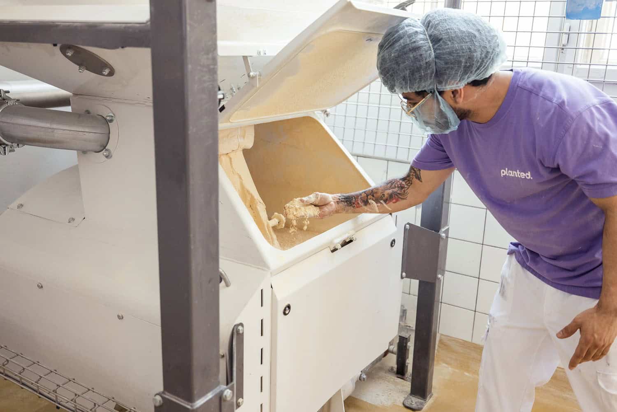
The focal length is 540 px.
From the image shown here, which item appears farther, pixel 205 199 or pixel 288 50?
pixel 288 50

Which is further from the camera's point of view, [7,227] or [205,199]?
[7,227]

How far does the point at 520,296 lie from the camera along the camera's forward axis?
1473mm

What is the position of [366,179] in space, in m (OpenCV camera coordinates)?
(0.19, -0.08, 1.72)

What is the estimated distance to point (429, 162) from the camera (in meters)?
1.58

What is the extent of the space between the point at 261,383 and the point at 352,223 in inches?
21.2

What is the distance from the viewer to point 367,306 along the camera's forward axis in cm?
167

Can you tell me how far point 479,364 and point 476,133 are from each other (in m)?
1.32

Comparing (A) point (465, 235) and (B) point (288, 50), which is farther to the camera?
(A) point (465, 235)

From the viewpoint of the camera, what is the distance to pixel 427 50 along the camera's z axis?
1201 mm

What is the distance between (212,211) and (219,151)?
2.04ft

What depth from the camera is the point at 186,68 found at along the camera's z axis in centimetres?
72

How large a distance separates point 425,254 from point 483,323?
2.37ft

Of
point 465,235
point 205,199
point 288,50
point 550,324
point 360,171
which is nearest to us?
point 205,199

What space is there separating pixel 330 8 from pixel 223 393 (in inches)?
29.0

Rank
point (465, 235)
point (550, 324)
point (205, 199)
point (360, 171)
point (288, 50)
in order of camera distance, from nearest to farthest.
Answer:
point (205, 199) → point (288, 50) → point (550, 324) → point (360, 171) → point (465, 235)

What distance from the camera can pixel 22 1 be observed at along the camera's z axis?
4.06ft

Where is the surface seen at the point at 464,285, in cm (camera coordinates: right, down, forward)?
(71, 36, 244)

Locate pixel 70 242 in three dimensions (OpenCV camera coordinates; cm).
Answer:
(-62, 9, 140)

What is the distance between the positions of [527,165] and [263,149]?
88cm

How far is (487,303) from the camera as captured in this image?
93.9 inches

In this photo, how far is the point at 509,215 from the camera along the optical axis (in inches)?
54.1

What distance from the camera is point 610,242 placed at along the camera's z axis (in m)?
1.17
